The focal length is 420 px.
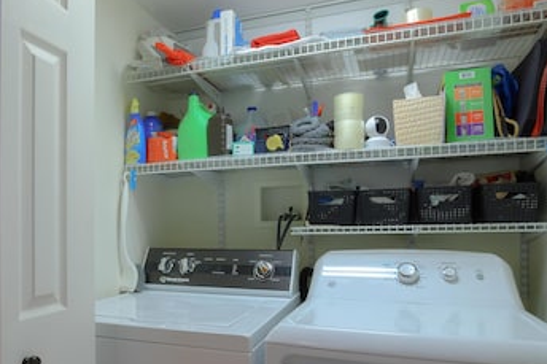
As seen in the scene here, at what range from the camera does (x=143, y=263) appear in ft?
6.45

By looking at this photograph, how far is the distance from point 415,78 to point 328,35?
0.54 meters

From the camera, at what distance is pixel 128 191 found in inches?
75.3

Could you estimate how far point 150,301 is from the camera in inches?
64.8

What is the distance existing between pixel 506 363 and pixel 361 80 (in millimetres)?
1473

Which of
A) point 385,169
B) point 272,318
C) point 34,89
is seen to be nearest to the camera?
point 34,89

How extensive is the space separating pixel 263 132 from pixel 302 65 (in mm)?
350

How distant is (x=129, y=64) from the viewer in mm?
1969

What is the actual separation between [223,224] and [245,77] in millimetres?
765

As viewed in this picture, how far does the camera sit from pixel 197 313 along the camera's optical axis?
1434 mm

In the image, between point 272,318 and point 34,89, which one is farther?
point 272,318

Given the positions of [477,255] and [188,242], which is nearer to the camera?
[477,255]

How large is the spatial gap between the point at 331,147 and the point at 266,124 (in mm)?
513

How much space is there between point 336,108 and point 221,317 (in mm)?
976

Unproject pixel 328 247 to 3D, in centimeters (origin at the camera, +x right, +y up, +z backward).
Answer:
(26, -34, -214)

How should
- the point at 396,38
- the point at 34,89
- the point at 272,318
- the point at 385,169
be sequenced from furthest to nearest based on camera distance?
1. the point at 385,169
2. the point at 396,38
3. the point at 272,318
4. the point at 34,89

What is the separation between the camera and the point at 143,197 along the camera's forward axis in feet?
6.83

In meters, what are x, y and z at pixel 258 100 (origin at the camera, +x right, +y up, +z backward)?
(-0.10, 0.42, -2.31)

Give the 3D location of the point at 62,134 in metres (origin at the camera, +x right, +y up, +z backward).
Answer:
(-0.56, 0.12, -1.05)

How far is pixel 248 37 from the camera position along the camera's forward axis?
2.36m

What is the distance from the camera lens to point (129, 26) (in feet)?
6.65

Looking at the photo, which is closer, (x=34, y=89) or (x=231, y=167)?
(x=34, y=89)

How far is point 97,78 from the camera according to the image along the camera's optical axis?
5.71 feet
